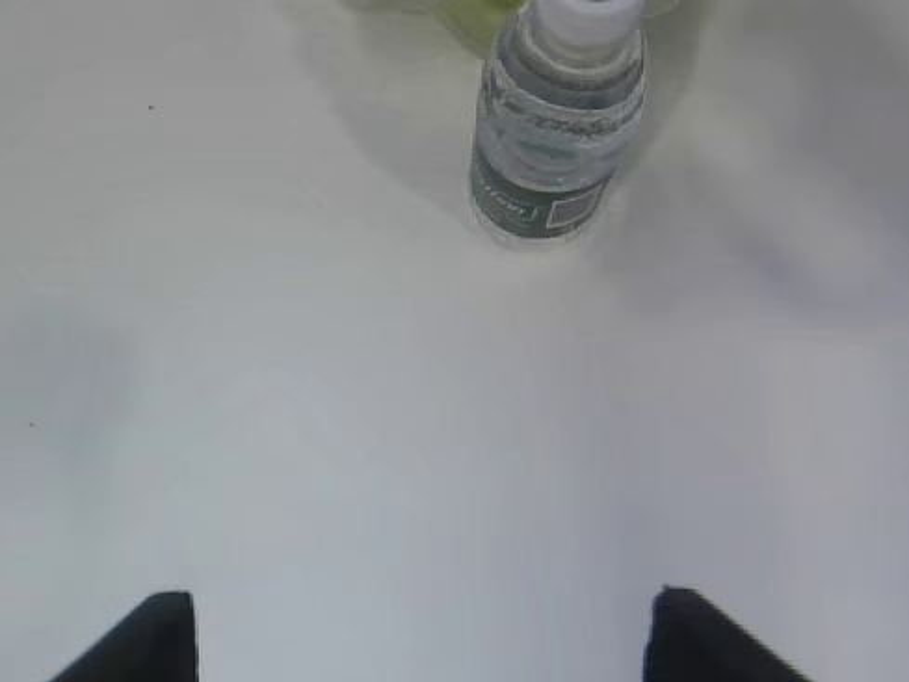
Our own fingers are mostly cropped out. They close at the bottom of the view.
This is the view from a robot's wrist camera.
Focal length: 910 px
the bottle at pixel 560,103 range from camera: 301 mm
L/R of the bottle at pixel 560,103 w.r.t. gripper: right
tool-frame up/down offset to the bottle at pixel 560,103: 61 mm up
